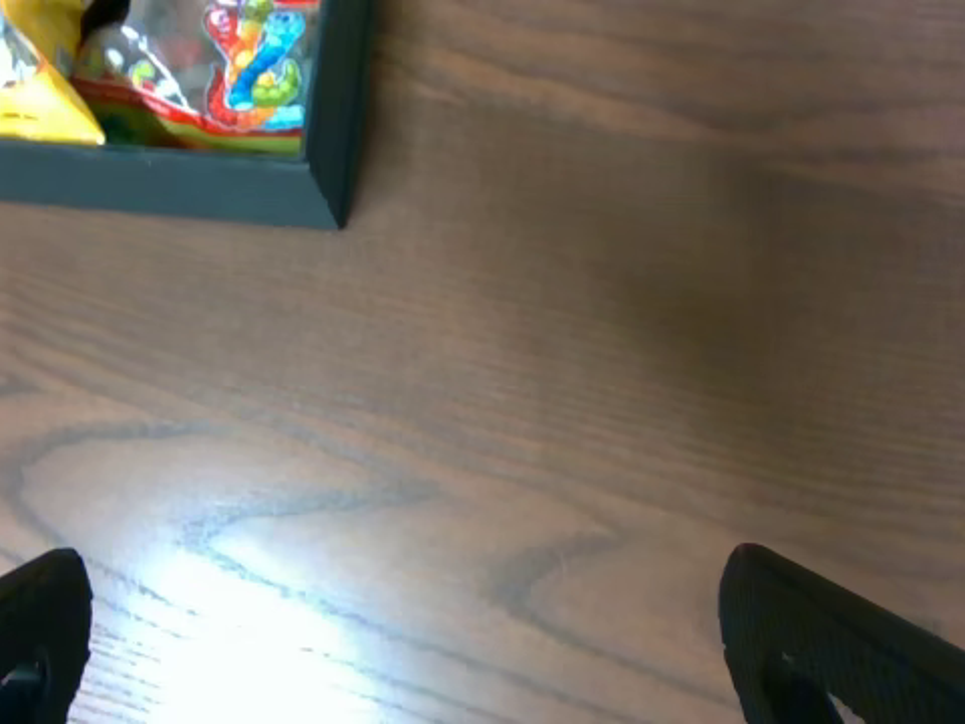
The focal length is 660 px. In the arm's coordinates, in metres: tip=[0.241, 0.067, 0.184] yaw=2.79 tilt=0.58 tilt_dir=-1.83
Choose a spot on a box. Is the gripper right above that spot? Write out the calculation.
Box: pixel (216, 184)
Where the gripper would land: (424, 505)
Offset right in the image ≈ -0.080 m
Offset up in the image ≈ 0.125 m
Image right, in the arm's axes = (cos(yaw), sin(yaw)) = (cos(2.79), sin(2.79)) = (-0.939, 0.344)
Image up, in the arm's axes = (-sin(yaw), cos(yaw)) = (-0.344, -0.939)
Move = offset right · image right + offset up · image up = -0.080 · (-0.939, 0.344) + 0.125 · (-0.344, -0.939) = (0.032, -0.145) m
Target = tip + move = (0.241, 0.067) + (0.032, -0.145) = (0.273, -0.078) m
Length of the move = √(0.032² + (-0.145)²) = 0.148 m
Lined up (within 0.02 m)? 0.148 ≥ 0.02, so no
